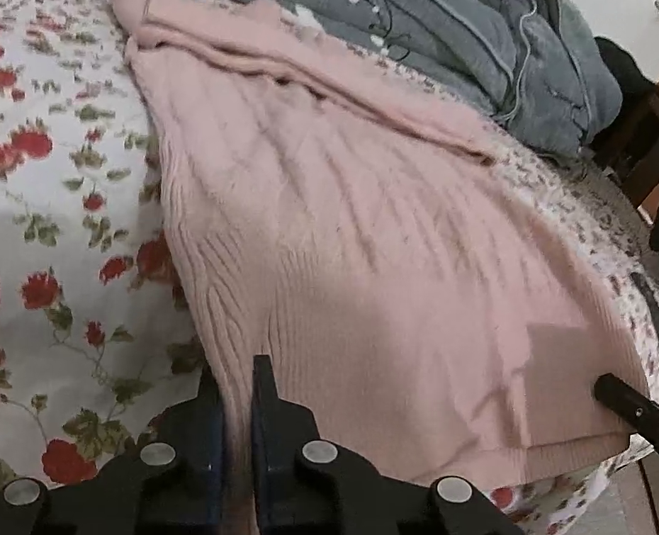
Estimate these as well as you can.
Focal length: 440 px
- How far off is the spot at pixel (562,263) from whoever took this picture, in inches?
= 12.4
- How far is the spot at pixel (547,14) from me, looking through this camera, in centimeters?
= 70.8
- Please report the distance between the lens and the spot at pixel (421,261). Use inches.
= 9.0
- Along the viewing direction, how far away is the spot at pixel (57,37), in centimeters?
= 21.8
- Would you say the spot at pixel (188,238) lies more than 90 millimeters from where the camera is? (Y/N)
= Y.
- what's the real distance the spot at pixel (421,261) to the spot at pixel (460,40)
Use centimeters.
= 57.3
